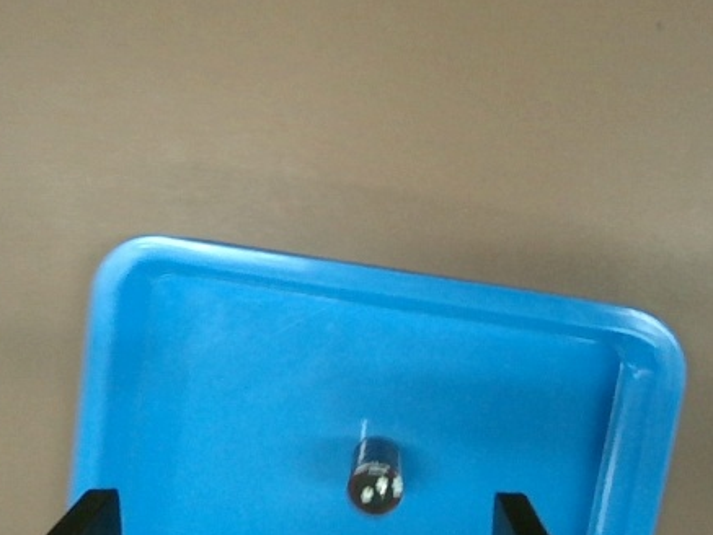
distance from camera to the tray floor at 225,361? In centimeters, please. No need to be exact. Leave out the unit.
38
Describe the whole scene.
A blue tray with rounded corners and a raised rim lies on a plain brown surface. A small dark cylindrical object with pale markings on its end is inside the tray. Two black gripper tips show at the bottom edge of the photo.
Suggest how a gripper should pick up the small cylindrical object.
Close gently around its sides.
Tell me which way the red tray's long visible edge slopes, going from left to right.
The tray is blue, not red; that edge slopes downward.
